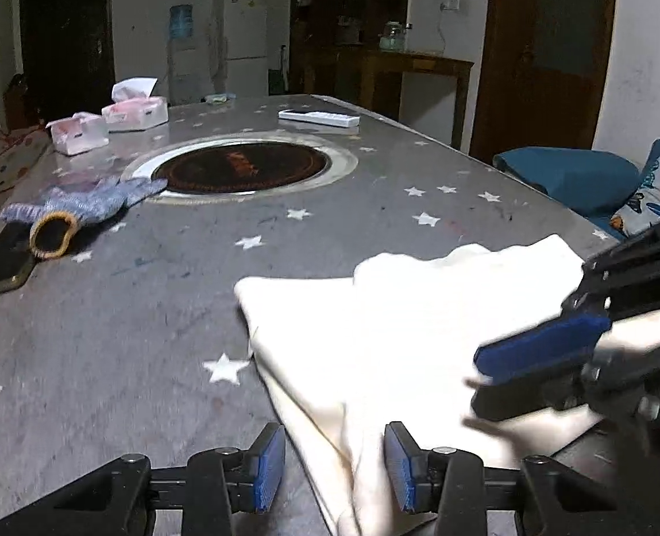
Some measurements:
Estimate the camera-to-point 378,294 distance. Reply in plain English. Point 378,294 sits about 26.4 cm away.
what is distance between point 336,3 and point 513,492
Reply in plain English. Looks like 493.5 cm.
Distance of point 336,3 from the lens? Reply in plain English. Depth: 402.0 cm.
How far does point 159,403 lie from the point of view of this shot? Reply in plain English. Point 159,403 sits about 19.7 cm away.
